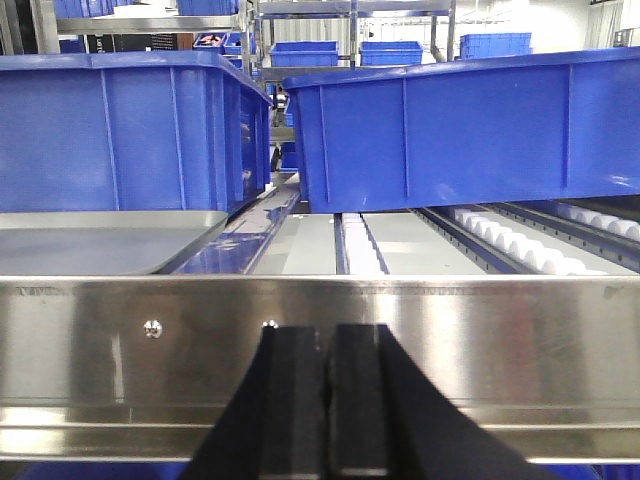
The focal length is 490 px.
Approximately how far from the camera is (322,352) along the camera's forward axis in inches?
3.88

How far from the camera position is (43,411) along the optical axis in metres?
0.24

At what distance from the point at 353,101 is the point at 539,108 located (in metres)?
0.22

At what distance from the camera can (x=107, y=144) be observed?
48.6cm

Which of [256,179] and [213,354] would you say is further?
[256,179]

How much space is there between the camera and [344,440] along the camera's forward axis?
0.08 m

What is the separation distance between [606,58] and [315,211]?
1.231ft

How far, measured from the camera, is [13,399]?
243 millimetres

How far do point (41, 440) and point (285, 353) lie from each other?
21.2cm

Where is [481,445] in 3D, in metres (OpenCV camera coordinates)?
(0.023, 0.031, 0.070)

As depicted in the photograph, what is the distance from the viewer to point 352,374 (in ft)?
0.30

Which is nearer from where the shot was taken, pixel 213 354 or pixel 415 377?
pixel 415 377

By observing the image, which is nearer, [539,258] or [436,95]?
[539,258]

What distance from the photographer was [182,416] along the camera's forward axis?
0.24 meters

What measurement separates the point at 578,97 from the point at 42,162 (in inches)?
22.96

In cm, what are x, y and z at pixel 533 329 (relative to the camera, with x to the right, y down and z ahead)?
(10.1, 5.0, 23.4)

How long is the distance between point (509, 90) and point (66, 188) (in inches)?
19.49

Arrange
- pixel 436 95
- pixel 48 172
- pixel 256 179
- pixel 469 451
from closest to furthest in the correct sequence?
1. pixel 469 451
2. pixel 48 172
3. pixel 436 95
4. pixel 256 179

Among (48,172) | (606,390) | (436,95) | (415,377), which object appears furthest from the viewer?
(436,95)

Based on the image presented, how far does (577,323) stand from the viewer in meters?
0.23

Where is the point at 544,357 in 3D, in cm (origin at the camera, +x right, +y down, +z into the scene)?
(10.6, 6.3, 23.5)

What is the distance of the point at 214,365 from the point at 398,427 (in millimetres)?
174

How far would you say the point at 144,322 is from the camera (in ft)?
0.77
